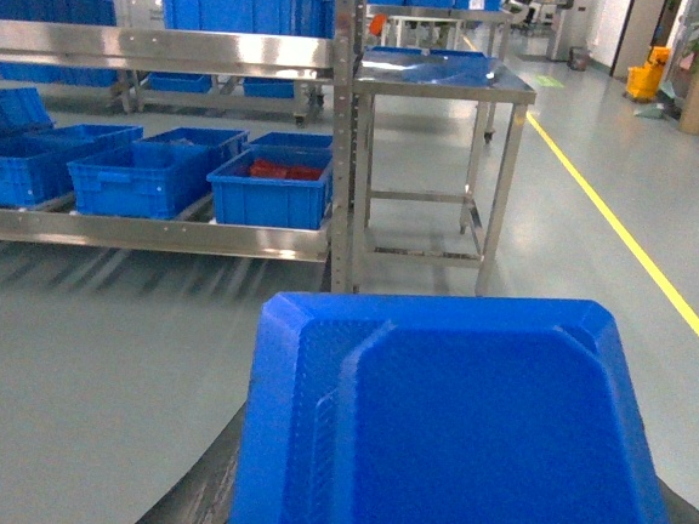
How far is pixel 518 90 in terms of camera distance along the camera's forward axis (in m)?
1.438

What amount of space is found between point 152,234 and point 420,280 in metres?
1.020

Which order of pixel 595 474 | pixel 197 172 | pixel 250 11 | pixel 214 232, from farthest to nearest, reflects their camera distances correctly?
pixel 197 172 > pixel 214 232 > pixel 250 11 > pixel 595 474

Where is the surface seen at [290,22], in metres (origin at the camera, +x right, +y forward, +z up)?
(-0.146, 1.228, 0.599)

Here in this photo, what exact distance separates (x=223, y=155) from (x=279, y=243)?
695 millimetres

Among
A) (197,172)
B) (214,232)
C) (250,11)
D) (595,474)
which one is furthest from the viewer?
(197,172)

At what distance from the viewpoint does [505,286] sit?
6.447 feet

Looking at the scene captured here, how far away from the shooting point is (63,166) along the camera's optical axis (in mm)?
1781

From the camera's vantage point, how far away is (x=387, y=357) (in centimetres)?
6.5

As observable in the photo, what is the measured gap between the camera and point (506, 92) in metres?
1.437

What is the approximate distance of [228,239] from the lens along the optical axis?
155.3 centimetres

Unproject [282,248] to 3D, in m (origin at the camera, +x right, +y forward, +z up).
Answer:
(-0.210, 1.550, 0.043)

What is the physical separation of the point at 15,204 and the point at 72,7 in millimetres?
781

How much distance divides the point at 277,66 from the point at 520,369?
1.319 meters

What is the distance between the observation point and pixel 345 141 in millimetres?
1488

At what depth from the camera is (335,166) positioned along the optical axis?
5.040ft

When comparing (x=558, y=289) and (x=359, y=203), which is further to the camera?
(x=558, y=289)

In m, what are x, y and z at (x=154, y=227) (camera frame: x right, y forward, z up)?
(-0.607, 1.553, 0.108)

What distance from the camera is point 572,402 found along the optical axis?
0.204 ft

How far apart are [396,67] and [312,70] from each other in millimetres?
538

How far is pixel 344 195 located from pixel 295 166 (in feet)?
1.185

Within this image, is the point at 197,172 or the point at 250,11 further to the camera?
the point at 197,172

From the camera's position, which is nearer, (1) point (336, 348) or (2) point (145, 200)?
(1) point (336, 348)
